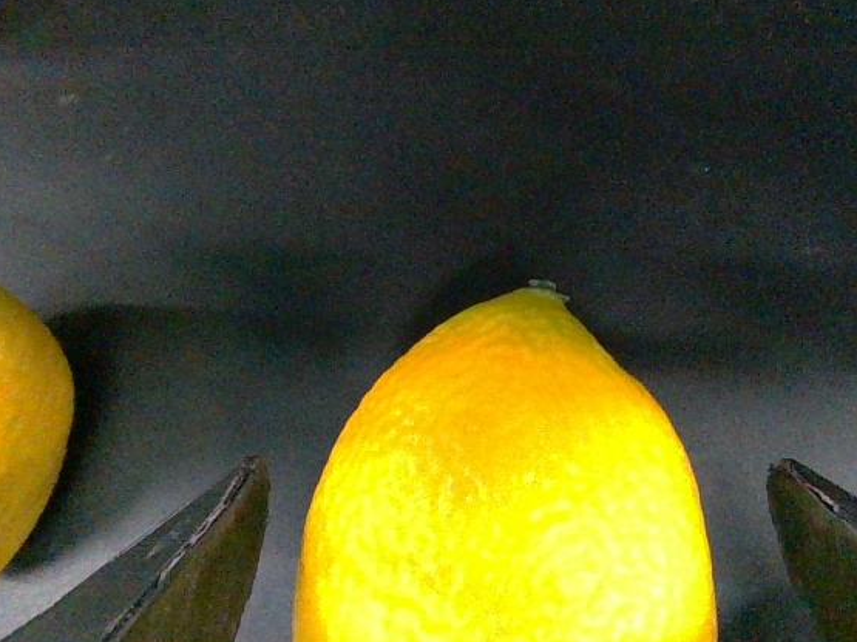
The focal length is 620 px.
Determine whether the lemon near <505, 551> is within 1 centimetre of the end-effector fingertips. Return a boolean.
False
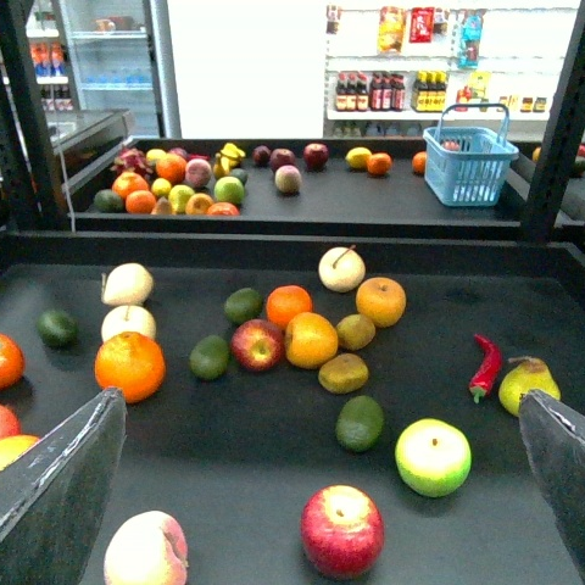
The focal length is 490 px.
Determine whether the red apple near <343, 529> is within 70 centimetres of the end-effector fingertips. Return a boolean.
True
